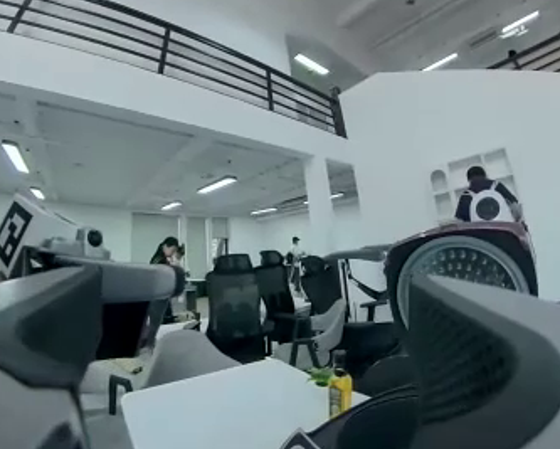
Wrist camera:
Comparing the point at column 350, row 152 with the point at column 394, row 190, the object at greater depth is the point at column 350, row 152.
The estimated depth of the point at column 120, row 24 from the camera is 6.0 feet.
In this image, the depth of the point at column 86, row 49 is roughly 5.5 feet.
The camera sees the point at column 342, row 281 at a depth of 8.8 feet.
